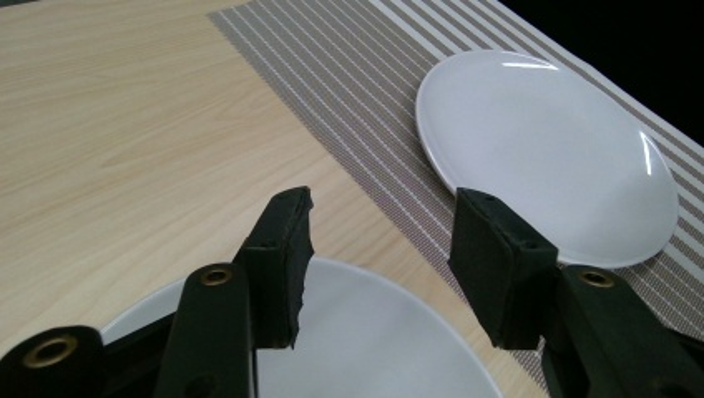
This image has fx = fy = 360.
| estimated depth of the surface at column 347, row 125 (meters) | 0.263 |
| estimated depth of the striped placemat near column 349, row 100 (meters) | 0.277 |
| estimated depth of the surface at column 339, row 219 (meters) | 0.222 |
| estimated depth of the surface at column 87, row 77 (meters) | 0.244 |
| estimated depth of the surface at column 630, row 194 (meters) | 0.273 |
| estimated depth of the surface at column 400, row 315 (meters) | 0.179 |
| distance camera to the surface at column 216, row 57 (meters) | 0.277 |
| range the surface at column 87, row 77 to the striped placemat near column 349, row 100 (meters) | 0.182 |
